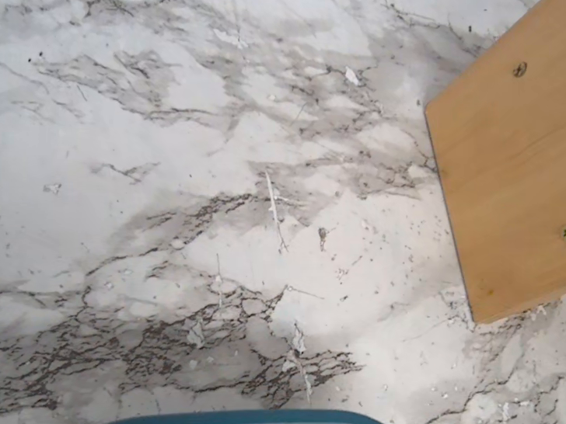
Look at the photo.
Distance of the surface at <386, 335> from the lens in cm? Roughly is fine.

around 29cm

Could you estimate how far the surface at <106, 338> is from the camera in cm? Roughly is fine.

around 23cm

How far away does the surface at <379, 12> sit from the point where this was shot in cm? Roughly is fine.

around 41cm

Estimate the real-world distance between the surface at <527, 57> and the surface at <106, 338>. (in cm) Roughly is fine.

around 27cm

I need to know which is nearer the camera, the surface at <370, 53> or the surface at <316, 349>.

the surface at <316, 349>

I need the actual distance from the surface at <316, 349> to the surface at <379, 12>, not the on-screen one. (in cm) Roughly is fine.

around 25cm

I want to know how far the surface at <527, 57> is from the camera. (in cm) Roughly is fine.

around 31cm

